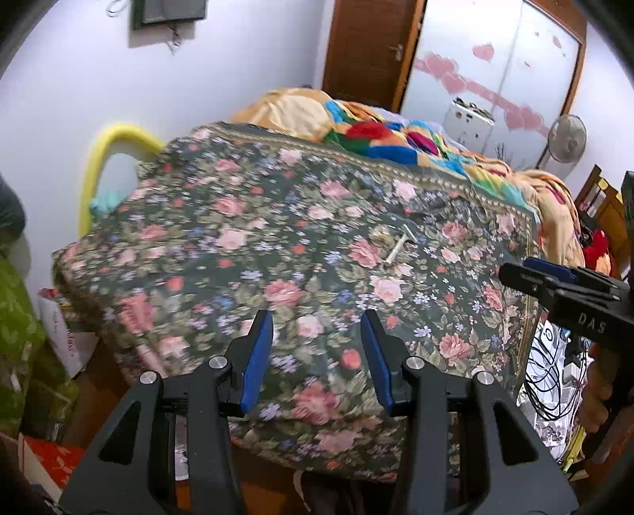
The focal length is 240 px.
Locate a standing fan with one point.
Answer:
(566, 139)

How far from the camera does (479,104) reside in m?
1.37

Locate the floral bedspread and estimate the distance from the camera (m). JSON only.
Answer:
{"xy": [245, 253], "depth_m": 0.379}

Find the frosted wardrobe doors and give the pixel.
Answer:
(495, 59)

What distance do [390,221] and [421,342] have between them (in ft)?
0.82

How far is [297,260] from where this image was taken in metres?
0.38

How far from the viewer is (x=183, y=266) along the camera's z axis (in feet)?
1.07

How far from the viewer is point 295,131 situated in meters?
0.60

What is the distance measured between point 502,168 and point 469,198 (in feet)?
1.82

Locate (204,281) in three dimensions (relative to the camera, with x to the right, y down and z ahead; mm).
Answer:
(-164, 36, 326)

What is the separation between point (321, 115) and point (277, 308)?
1.886 feet

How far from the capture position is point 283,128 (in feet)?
1.97

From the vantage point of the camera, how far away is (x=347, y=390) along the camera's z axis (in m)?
0.26

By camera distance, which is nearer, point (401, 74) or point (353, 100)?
point (401, 74)

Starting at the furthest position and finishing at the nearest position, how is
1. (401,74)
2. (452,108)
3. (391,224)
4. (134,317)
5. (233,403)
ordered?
1. (401,74)
2. (452,108)
3. (391,224)
4. (134,317)
5. (233,403)

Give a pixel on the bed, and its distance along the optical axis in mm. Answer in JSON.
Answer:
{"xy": [301, 253], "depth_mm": 391}

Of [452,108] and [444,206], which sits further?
[452,108]

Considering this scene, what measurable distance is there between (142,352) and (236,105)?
1.65 meters

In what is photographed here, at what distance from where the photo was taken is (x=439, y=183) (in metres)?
0.49

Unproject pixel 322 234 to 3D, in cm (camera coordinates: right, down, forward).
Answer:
(0.9, -3.7, 42.4)

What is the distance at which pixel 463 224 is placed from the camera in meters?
0.45
